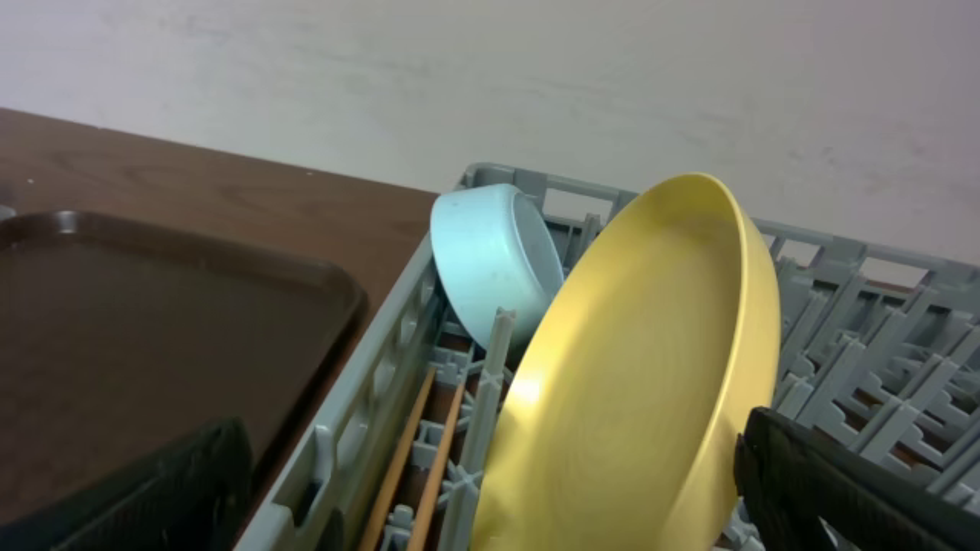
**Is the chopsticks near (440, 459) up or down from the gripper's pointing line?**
Down.

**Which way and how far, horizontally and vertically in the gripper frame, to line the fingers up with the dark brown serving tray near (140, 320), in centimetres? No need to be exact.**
Left 24 cm, then down 10 cm.

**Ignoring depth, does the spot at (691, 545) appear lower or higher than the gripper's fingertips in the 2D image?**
Lower.

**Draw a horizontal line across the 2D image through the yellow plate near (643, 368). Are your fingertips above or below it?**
Below.

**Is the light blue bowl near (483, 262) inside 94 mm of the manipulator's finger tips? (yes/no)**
No.

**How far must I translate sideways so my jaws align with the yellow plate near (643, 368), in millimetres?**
Right 64 mm.

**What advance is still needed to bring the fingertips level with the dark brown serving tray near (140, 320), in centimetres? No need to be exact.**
Approx. 23 cm.

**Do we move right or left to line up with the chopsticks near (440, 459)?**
Left.

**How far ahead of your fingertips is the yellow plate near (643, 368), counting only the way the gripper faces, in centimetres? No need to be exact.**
Approx. 10 cm.

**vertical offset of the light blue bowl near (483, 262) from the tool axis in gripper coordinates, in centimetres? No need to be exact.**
Down 4 cm.

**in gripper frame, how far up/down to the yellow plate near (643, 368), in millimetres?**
Down 49 mm.

